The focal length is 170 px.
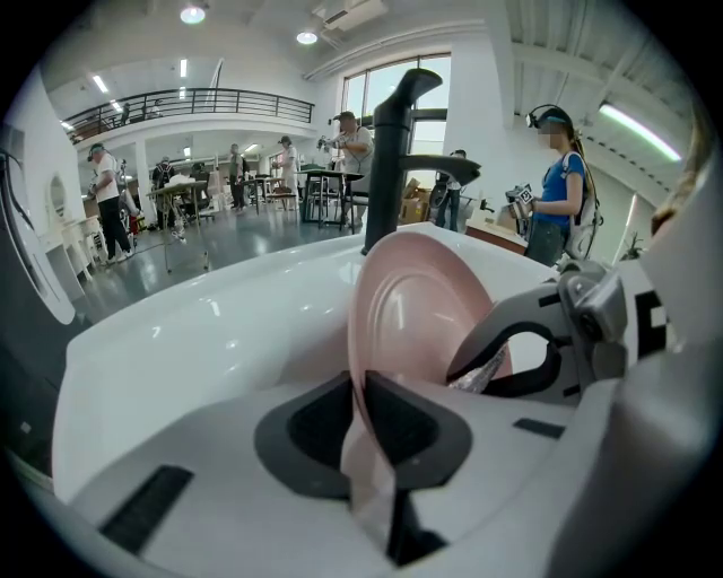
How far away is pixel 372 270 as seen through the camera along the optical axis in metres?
0.136

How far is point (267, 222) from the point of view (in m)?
2.367

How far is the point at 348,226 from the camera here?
233.0 centimetres

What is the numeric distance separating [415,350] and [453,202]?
122.88 inches

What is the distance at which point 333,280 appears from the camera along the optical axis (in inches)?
6.30

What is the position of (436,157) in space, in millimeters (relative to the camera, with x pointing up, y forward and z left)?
(126, 131, -74)

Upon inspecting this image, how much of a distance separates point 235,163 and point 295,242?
3740 mm

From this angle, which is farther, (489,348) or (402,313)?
(402,313)

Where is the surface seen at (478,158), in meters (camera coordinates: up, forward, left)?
(2.495, 2.382, -2.275)

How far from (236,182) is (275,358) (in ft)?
16.922

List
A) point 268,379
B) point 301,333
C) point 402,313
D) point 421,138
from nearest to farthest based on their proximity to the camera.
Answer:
point 268,379 < point 301,333 < point 402,313 < point 421,138

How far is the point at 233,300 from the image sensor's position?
11.6 cm

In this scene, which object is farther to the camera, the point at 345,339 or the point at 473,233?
the point at 473,233

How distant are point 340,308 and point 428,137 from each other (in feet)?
15.990

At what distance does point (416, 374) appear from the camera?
0.131 meters

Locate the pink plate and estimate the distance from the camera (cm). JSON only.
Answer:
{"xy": [420, 312], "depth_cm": 15.4}

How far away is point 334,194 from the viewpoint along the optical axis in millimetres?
2491

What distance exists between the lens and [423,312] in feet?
0.509
